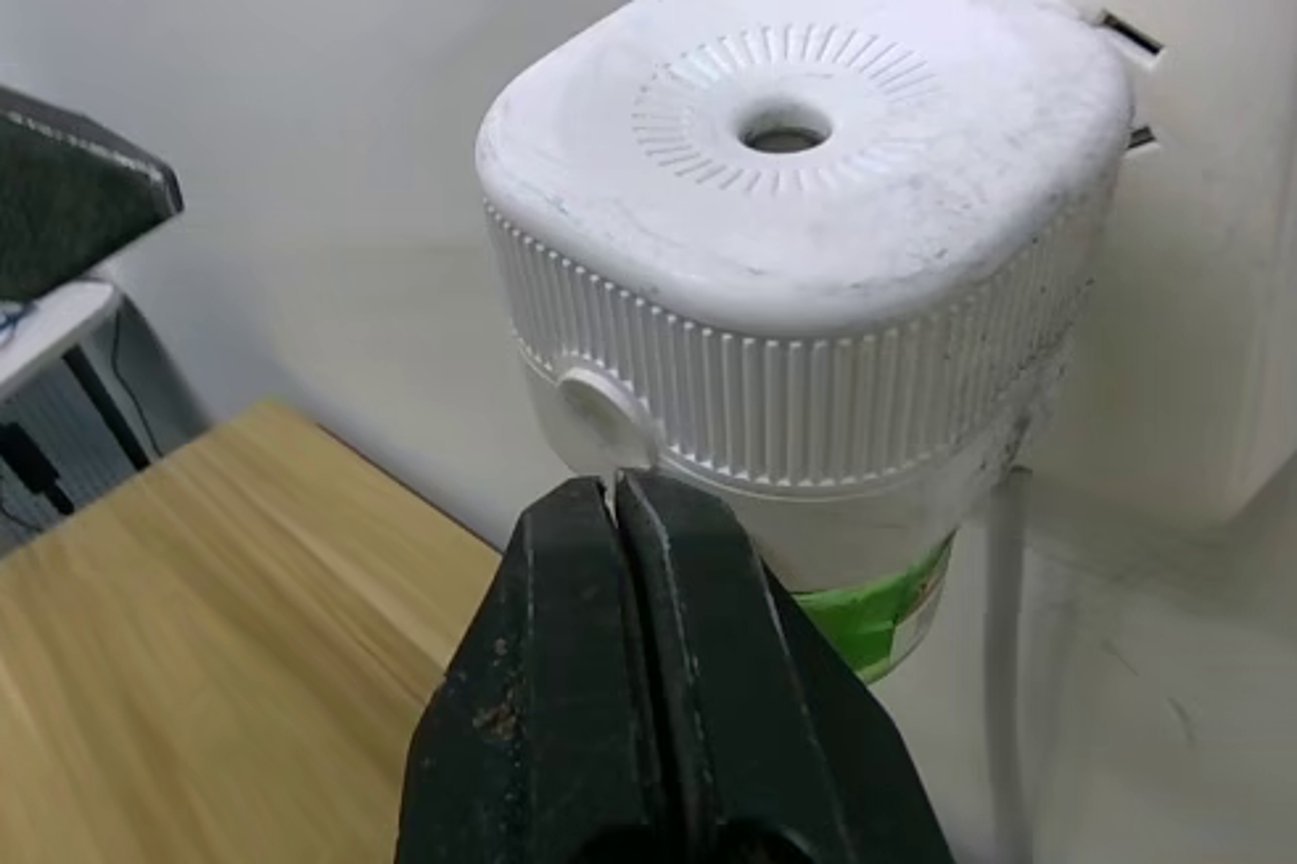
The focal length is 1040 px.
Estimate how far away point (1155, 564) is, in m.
0.189
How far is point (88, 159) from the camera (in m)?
0.129
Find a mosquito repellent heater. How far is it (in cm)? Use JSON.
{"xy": [799, 196], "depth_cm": 8.8}
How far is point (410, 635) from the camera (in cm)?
41.2
